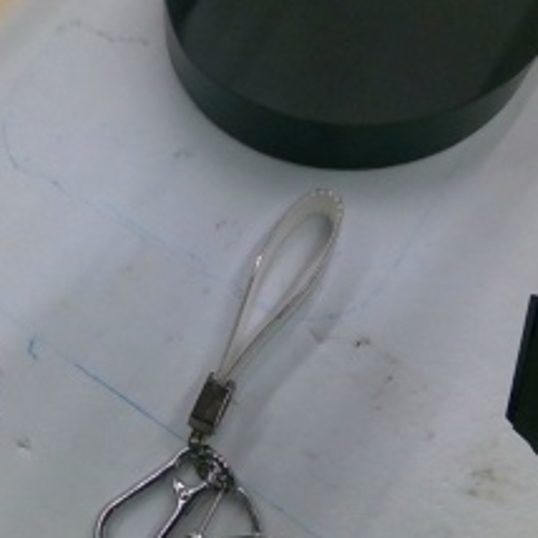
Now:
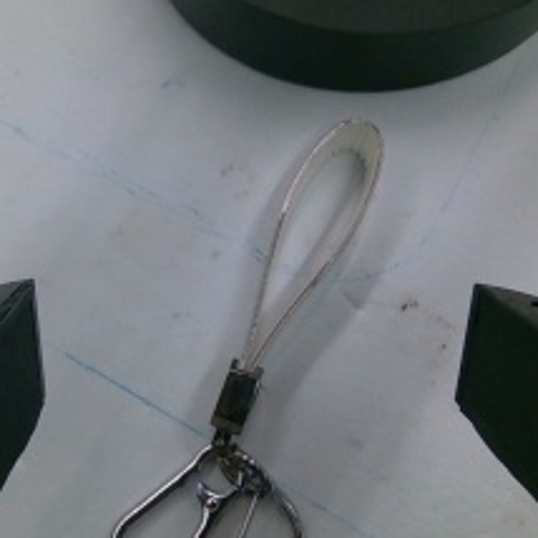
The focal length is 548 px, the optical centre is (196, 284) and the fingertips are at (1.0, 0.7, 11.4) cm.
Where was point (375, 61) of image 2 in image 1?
[341, 145]
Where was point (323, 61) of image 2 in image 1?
[299, 143]
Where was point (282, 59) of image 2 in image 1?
[269, 140]
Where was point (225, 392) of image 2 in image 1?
[201, 398]
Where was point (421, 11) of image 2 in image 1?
[377, 108]
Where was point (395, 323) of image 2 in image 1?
[350, 356]
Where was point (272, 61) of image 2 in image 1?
[262, 141]
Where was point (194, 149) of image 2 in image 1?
[195, 206]
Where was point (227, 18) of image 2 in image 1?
[228, 107]
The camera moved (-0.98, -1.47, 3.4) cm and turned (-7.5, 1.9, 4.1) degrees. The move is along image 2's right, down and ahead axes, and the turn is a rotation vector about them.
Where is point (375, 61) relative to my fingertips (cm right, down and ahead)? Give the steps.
In image 1: (341, 145)
Lens distortion: small
Without the rotation = (341, 145) rotated by (7.5, -1.9, -4.1) degrees = (314, 57)
Parallax in x = 314 − 375 = -61 px
Pixels from centre = 314 − 196 = 118 px
Depth = (focal length × move right − pixels from centre × move ahead) ÷ parallax = (548 × (-0.98) − 118 × 3.4) ÷ (-61) = (-537.04 − 401.2) ÷ (-61) = -938.24 ÷ (-61) = 15.4 cm
Right of the camera = (x − centre x) × depth ÷ focal length = (375 − 196) × 15.4 ÷ 548 = 5.0 cm
Down from the camera = (y − centre y) × depth ÷ focal length = (61 − 284) × 15.4 ÷ 548 = -6.3 cm
From the fingertips = (right, down, depth) − fingertips = (5.0, -6.3, 15.4) − (1.0, 0.7, 11.4) = (4.0, -7.0, 4.0) cm
Between the fingers? no
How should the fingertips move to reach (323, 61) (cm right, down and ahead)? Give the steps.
In image 1: (299, 143)
Lens distortion: small
Without the rotation = (299, 143) rotated by (7.5, -1.9, -4.1) degrees = (271, 58)
Parallax in x = 271 − 323 = -52 px
Pixels from centre = 271 − 196 = 75 px
Depth = (focal length × move right − pixels from centre × move ahead) ÷ parallax = (548 × (-0.98) − 75 × 3.4) ÷ (-52) = (-537.04 − 255) ÷ (-52) = -792.04 ÷ (-52) = 15.2 cm
Right of the camera = (x − centre x) × depth ÷ focal length = (323 − 196) × 15.2 ÷ 548 = 3.5 cm
Down from the camera = (y − centre y) × depth ÷ focal length = (61 − 284) × 15.2 ÷ 548 = -6.2 cm
From the fingertips = (right, down, depth) − fingertips = (3.5, -6.2, 15.2) − (1.0, 0.7, 11.4) = (2.5, -6.9, 3.8) cm
Between the fingers? no
